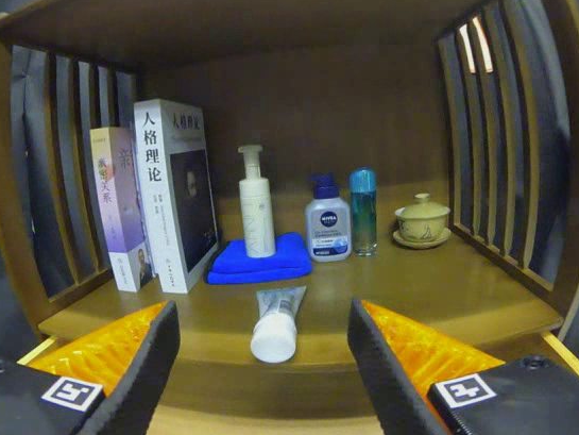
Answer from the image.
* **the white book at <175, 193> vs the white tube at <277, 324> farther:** white book
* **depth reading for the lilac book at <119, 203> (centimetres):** 37.8
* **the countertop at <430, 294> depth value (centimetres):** 36.0
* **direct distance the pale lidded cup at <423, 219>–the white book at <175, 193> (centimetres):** 33.5
